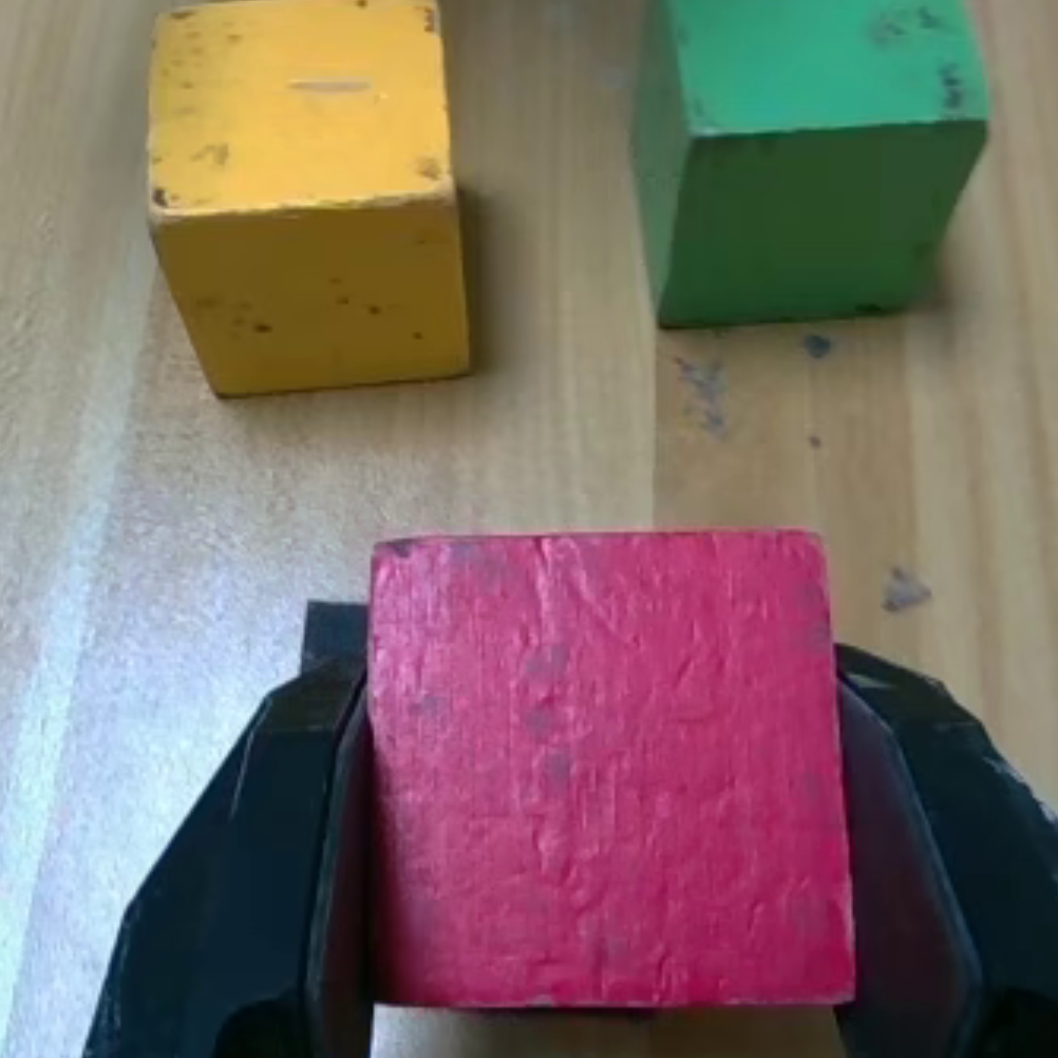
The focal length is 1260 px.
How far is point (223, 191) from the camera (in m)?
0.160
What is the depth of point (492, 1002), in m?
0.102
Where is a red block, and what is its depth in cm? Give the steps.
Position in the image: (603, 764)
Edge pixels: (602, 532), (616, 1004)
Size in pixels = sqrt((616 - 602)^2 + (1004 - 532)^2) = 472 px
True size: about 4.0 cm
Depth = focal length * true size / size in pixels = 1260 * 4.0 / 472 = 10.7 cm
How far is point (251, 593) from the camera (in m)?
0.178
